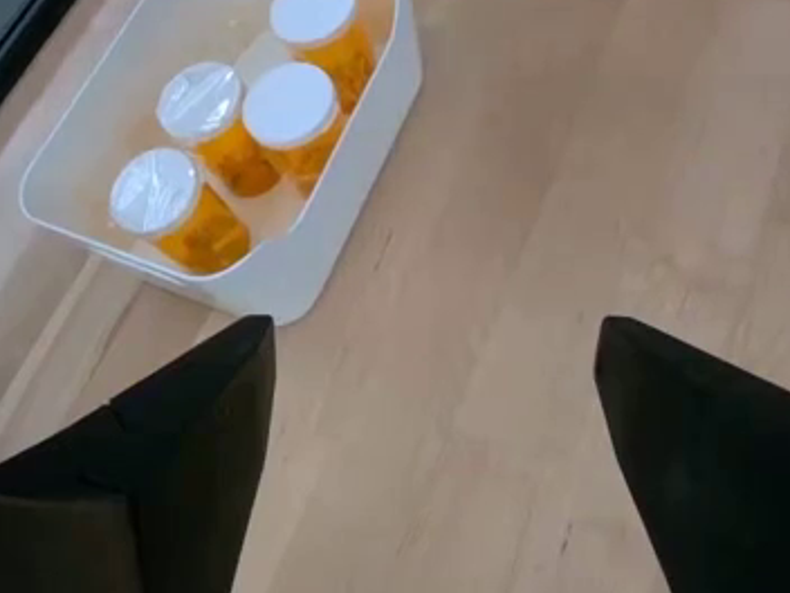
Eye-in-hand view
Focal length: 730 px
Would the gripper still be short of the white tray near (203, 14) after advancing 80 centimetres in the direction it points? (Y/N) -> N
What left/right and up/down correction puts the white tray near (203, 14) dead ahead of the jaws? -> left 10.8 centimetres; up 3.1 centimetres
